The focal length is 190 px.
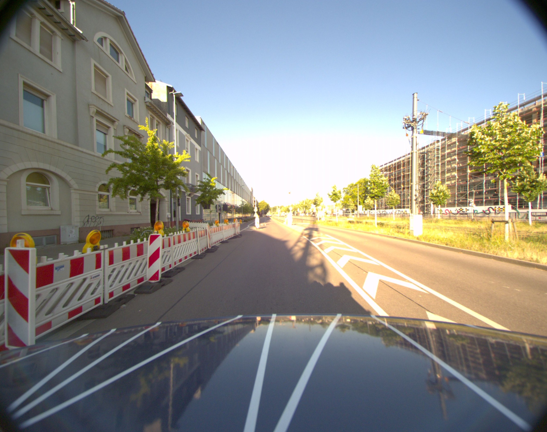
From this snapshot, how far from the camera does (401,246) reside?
9281mm

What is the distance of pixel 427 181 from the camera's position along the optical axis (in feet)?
169

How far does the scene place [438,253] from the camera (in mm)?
7472

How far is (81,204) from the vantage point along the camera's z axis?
1065 cm

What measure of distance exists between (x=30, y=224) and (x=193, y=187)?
1781 centimetres

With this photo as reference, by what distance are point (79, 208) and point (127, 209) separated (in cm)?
363

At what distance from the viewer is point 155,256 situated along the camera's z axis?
438 centimetres

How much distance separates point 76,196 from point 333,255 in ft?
44.4

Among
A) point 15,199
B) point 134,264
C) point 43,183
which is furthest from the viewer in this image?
point 43,183

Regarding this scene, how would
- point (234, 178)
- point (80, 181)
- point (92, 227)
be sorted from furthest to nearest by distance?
1. point (234, 178)
2. point (92, 227)
3. point (80, 181)

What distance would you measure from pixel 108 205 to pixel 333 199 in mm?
24520

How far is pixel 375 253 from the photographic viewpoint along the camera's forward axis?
26.0 ft

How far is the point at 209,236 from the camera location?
29.3 feet

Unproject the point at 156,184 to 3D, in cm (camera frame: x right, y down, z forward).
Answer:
(-688, -195, 1120)

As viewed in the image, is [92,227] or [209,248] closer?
[209,248]

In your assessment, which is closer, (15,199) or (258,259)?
(258,259)

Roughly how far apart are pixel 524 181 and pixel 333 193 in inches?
715

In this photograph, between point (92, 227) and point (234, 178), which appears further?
point (234, 178)

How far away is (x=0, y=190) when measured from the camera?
7396 mm

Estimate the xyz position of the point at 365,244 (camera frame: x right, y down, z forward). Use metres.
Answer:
(4.73, 1.38, 9.99)

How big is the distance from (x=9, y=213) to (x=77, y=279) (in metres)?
9.34

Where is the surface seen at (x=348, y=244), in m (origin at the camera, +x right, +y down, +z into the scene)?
(3.89, 1.38, 10.14)

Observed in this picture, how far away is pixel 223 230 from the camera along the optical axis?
11.6 m
